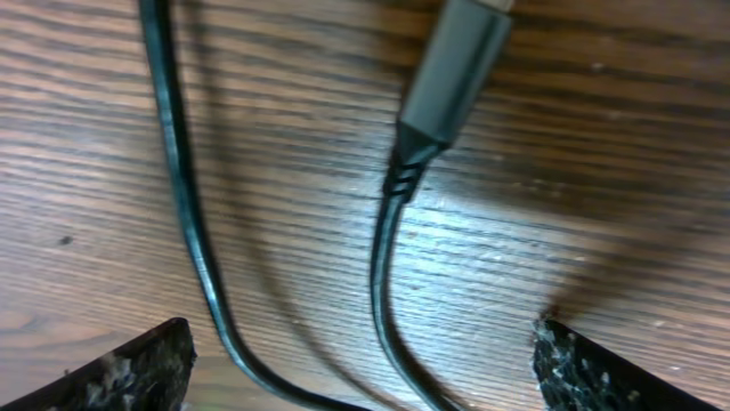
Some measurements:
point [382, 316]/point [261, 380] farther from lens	Point [261, 380]
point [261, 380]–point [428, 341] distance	6 centimetres
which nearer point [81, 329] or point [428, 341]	Point [428, 341]
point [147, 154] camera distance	9 centimetres
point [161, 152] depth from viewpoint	9 centimetres
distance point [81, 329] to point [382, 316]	12 centimetres
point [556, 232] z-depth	8 centimetres
